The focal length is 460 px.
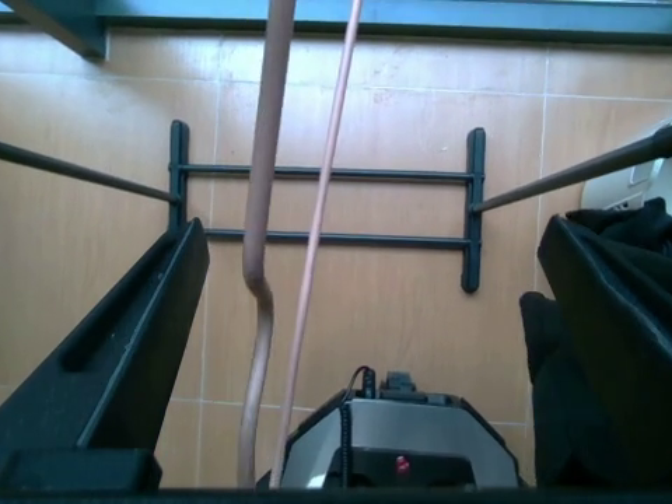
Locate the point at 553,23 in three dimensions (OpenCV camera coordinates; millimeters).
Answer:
(514, -539, 1057)

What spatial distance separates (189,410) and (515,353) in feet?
2.732

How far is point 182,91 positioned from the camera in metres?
1.130

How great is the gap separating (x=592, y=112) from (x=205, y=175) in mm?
969

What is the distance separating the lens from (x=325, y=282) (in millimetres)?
1133

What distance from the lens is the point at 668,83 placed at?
1103 mm

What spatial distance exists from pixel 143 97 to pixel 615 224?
1093mm

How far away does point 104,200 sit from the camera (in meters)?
1.153

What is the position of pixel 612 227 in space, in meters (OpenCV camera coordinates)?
(0.518, -0.045, 0.838)

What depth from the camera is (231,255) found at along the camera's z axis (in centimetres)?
114.0

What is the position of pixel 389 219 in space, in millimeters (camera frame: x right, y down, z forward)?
(135, -80, 1120)

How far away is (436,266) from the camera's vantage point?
3.686 feet

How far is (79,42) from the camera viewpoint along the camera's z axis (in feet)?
3.411

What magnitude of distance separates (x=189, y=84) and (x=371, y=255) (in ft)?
2.021

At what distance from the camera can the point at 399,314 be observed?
1.130 meters

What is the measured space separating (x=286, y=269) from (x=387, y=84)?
1.698 ft

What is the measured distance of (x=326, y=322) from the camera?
1136 mm

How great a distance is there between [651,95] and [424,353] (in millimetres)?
851
